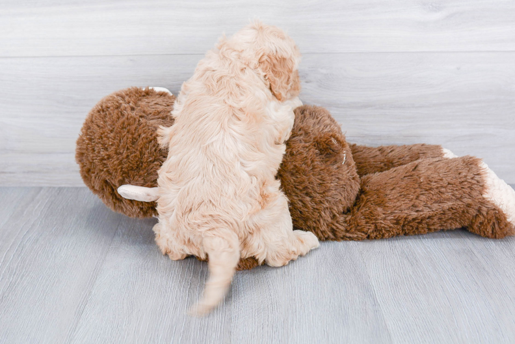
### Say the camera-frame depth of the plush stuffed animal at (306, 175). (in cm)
It's roughly 69.6 centimetres from the lens.

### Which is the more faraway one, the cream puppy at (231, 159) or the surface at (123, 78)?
My answer is the surface at (123, 78).

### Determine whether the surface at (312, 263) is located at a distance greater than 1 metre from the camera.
Nope

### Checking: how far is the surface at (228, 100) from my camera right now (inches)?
About 25.1 inches.

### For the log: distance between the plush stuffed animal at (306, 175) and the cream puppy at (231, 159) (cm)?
About 11.6 centimetres, straight-line.

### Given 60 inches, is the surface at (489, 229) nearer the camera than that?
Yep

